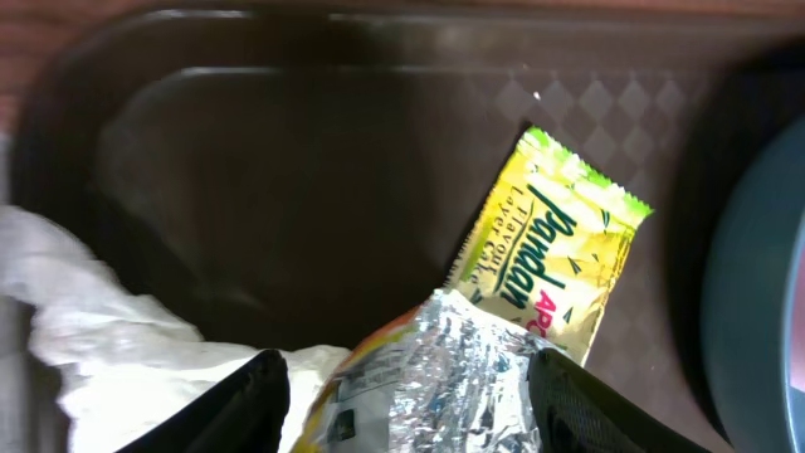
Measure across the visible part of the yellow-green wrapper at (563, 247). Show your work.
True size: about 5.7 cm
Edge pixels: (484, 204), (617, 277)
Size in the image = sqrt((617 - 484)^2 + (277 - 204)^2) = 152 px
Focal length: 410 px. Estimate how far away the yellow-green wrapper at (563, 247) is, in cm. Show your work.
Depth = focal length * true size / size in the image = 410 * 5.7 / 152 = 15.4 cm
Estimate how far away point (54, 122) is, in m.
0.109
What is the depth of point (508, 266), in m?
0.146
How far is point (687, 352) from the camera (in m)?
0.169
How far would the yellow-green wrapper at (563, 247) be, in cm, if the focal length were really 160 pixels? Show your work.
Depth = focal length * true size / size in the image = 160 * 5.7 / 152 = 6.0 cm
